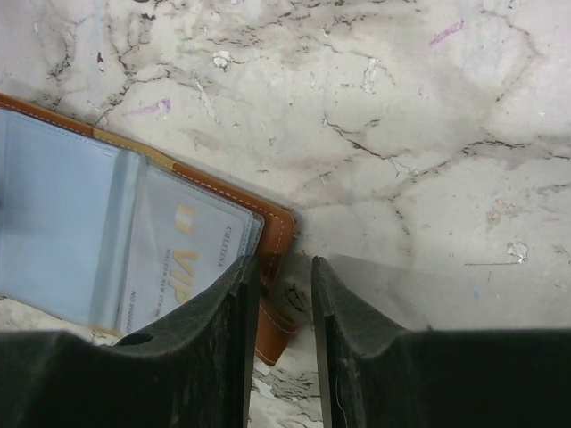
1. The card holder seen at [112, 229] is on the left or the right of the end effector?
left
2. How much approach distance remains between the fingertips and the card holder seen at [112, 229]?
2.8 cm
